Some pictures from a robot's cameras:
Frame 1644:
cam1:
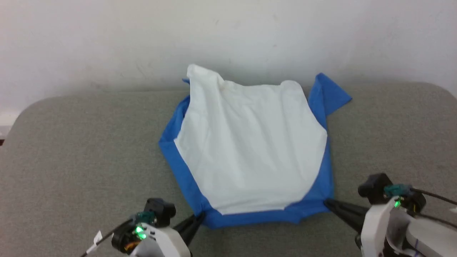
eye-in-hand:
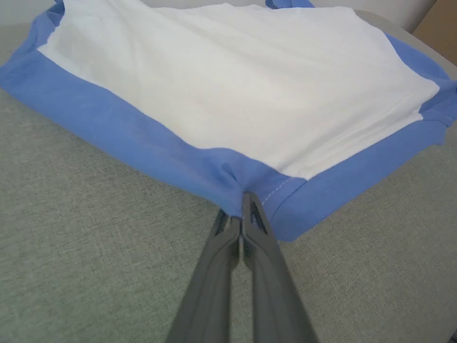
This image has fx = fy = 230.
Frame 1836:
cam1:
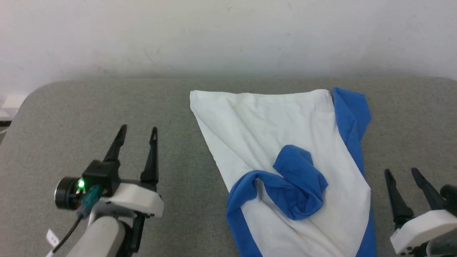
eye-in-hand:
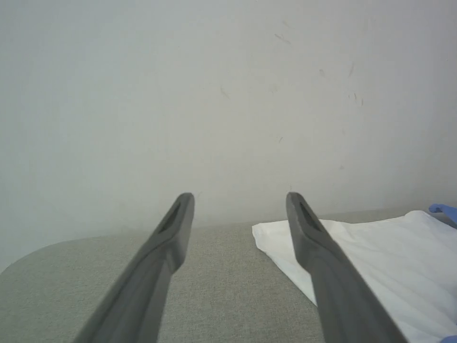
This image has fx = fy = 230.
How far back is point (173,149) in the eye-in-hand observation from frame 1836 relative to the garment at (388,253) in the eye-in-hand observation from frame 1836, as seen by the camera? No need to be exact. 8 in.
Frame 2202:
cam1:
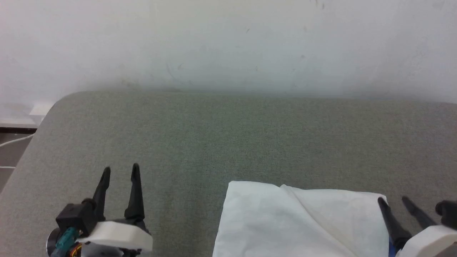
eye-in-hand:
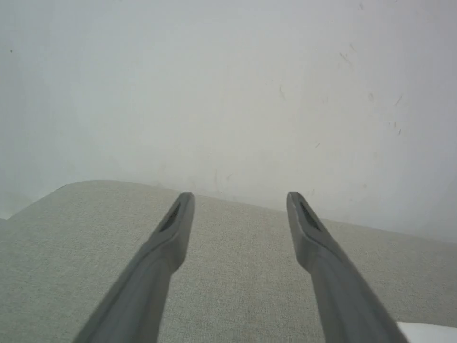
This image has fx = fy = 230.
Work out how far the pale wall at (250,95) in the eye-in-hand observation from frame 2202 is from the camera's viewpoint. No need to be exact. 21 in.
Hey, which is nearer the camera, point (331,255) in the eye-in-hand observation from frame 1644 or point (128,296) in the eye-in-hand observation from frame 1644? Point (128,296) in the eye-in-hand observation from frame 1644.
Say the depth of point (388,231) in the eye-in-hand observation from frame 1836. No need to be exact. 14 in.
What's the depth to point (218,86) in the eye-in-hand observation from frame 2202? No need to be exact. 21 in.
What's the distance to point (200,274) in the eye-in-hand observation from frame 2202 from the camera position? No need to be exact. 12 in.
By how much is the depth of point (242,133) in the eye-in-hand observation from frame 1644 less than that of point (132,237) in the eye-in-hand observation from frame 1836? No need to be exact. 11 in.
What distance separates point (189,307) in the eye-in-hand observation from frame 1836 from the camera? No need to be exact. 11 in.
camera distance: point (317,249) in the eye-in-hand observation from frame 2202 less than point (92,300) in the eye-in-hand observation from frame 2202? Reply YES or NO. YES.
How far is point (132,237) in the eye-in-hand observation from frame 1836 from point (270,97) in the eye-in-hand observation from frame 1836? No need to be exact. 15 in.
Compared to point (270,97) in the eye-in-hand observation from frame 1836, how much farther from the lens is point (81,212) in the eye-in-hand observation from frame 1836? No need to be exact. 4 in.
